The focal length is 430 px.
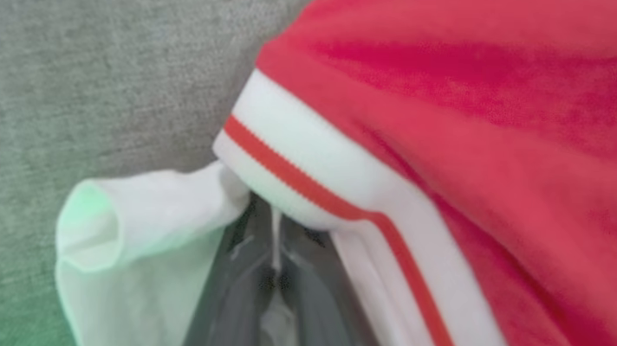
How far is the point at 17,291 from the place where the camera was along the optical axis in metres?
0.081

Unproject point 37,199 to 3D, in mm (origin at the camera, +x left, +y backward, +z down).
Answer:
(55, -83, 6)

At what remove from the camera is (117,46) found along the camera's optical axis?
0.292ft

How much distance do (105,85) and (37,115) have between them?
0.050 feet

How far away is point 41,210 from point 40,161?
0.033 feet

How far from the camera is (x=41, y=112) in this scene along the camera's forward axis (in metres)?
0.085

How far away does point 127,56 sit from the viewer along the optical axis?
0.089m

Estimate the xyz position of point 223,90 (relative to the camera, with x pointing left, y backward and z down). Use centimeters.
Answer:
(1.9, -9.2, -1.8)

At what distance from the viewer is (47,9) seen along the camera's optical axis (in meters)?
0.087

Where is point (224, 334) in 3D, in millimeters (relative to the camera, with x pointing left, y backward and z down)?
(12, -64, 23)

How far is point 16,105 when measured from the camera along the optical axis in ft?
0.276

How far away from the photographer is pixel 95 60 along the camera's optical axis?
88 millimetres

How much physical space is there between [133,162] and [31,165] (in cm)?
2.1

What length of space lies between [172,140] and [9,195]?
0.034 metres

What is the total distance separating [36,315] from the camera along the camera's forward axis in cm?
8.2

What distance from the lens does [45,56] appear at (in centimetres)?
8.6

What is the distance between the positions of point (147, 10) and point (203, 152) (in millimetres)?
36

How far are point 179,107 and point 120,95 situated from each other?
13mm
